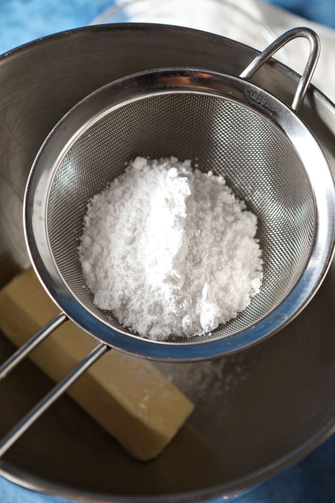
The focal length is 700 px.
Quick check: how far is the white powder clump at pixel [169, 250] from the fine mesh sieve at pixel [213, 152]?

Around 2.6 inches.

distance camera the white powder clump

The depth is 11.9 inches.

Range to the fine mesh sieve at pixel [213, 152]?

13.5 inches from the camera.

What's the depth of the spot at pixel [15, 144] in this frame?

Close to 12.9 inches.

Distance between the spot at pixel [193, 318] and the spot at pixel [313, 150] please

Estimated: 3.5 inches.

